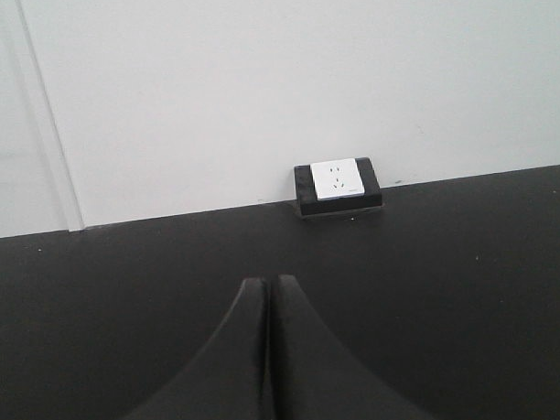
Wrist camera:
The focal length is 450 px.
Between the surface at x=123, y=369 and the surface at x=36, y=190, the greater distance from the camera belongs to the surface at x=36, y=190.
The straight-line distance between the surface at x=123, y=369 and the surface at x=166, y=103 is 484 millimetres.
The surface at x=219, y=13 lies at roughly 746 millimetres from the camera.
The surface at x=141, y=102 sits 793 millimetres from the camera.
